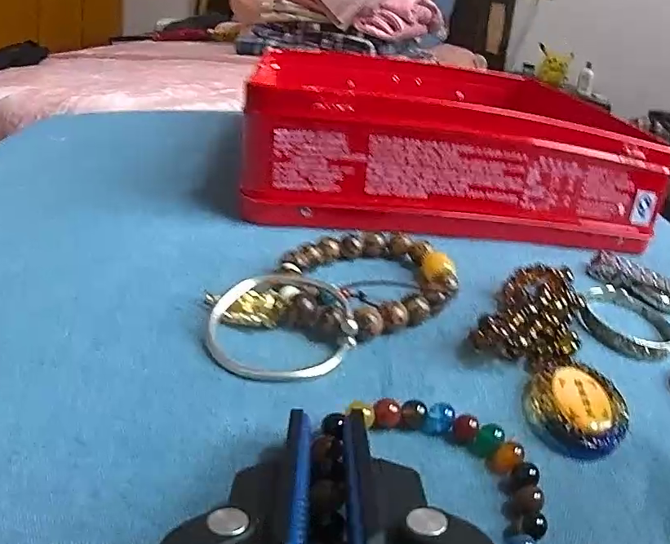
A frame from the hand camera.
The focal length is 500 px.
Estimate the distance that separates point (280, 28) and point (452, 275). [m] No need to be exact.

1.50 meters.

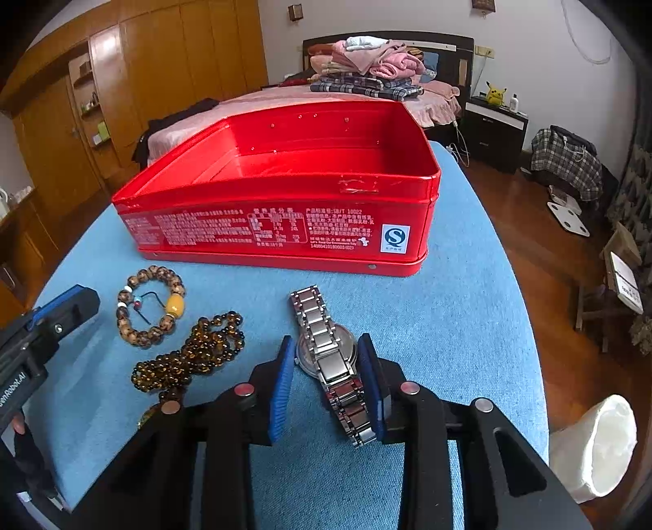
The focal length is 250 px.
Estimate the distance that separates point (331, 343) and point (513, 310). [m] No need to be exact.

0.12 meters.

